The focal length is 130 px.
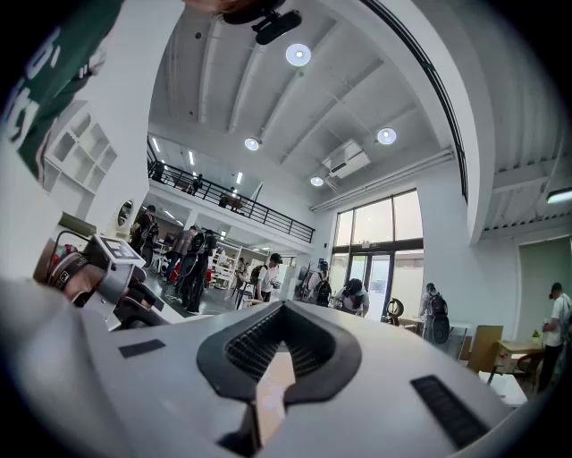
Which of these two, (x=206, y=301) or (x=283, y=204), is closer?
(x=206, y=301)

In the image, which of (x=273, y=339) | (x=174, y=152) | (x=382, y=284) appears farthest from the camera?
(x=174, y=152)

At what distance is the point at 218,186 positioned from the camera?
430.0 centimetres

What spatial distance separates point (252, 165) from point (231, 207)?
177.4 cm

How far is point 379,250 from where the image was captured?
3467 millimetres

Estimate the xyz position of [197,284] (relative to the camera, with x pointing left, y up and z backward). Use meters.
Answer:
(1.494, -0.865, -1.969)

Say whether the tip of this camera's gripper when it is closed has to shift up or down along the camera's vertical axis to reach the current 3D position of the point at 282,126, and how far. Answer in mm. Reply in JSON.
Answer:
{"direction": "up", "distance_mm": 3365}

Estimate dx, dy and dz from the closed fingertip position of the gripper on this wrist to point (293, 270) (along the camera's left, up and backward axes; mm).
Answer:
(-315, -1523, -5409)

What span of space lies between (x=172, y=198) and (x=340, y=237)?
236.38 inches

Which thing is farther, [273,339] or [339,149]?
[339,149]

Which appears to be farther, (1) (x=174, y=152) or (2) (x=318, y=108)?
(1) (x=174, y=152)

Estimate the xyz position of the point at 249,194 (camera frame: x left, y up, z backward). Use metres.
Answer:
(1.428, 1.504, -5.083)

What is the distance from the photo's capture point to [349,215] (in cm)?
491.2

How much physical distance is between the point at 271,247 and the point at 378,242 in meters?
3.854

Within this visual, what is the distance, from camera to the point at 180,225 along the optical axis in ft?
14.696

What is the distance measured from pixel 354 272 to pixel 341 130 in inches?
171.36

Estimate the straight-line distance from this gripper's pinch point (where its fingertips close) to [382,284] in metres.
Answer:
4.176

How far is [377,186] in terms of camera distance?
367.1 centimetres

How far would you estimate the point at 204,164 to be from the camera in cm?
429.4

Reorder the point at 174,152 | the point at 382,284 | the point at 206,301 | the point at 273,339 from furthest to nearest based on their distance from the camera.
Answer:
1. the point at 174,152
2. the point at 382,284
3. the point at 206,301
4. the point at 273,339

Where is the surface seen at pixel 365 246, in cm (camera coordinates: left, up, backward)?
(-250.0, -42.9, -391.4)

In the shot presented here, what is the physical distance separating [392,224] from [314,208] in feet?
10.490

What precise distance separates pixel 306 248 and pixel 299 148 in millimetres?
3744

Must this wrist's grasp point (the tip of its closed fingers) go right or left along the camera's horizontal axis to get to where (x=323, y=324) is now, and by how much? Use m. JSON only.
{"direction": "right", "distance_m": 0.030}

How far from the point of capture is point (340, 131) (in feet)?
10.721

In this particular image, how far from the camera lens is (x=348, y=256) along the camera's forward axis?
4.333 m

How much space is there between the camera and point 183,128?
3.345 metres
